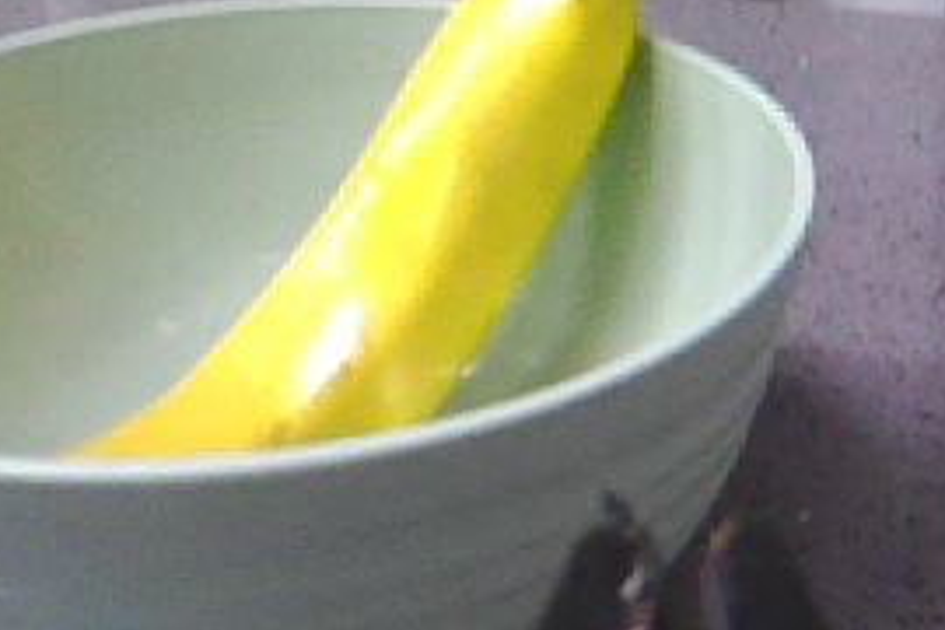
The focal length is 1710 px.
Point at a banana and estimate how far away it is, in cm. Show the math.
Position in the image: (376, 316)
Endpoints: (345, 179), (502, 312)
Size in pixels = sqrt((502 - 345)^2 + (312 - 179)^2) = 206 px
True size: about 4.3 cm
Depth = focal length * true size / size in pixels = 1710 * 4.3 / 206 = 35.7 cm
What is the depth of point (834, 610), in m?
0.343
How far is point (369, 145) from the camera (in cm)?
39.7
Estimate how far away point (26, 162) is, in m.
0.374
